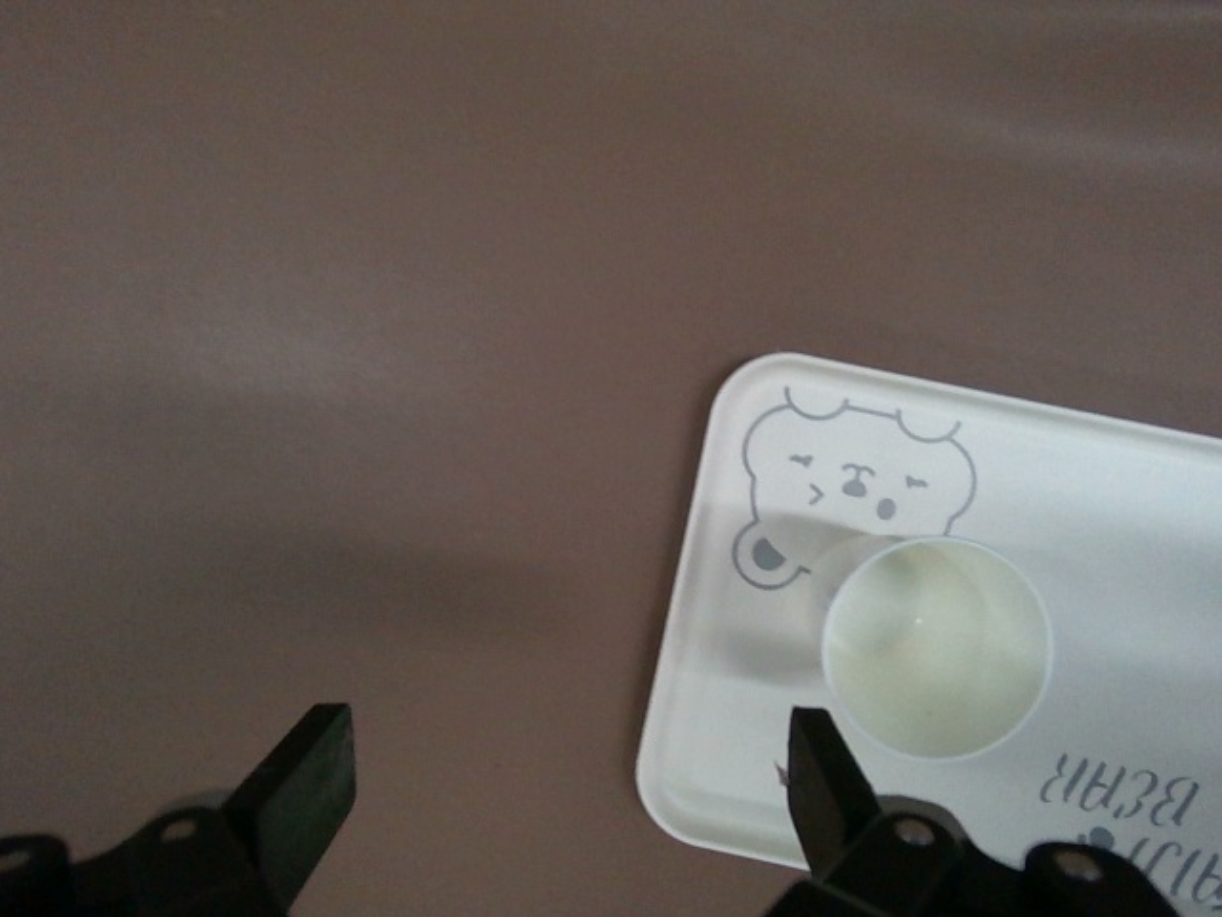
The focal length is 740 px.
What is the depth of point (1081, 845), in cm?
9.9
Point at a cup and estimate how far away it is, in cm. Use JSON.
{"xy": [938, 644], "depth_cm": 32.8}
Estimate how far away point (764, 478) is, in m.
0.329
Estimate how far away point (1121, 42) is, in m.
0.318
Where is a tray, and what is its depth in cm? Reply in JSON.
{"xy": [1129, 497], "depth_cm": 32.2}
